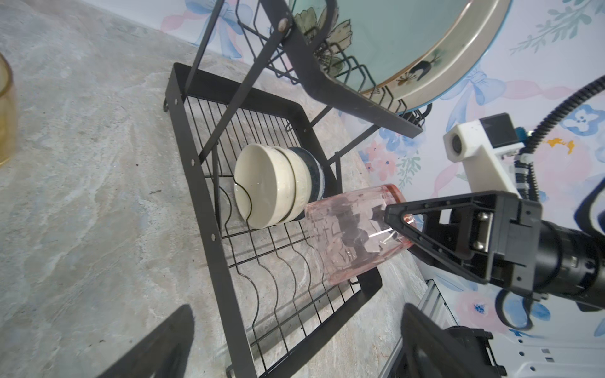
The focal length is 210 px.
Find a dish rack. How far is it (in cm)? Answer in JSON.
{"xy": [284, 314], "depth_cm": 32.0}
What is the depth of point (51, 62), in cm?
27.1
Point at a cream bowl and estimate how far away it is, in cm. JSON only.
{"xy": [263, 175], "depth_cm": 30.1}
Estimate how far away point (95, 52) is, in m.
0.31
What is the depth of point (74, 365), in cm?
18.0
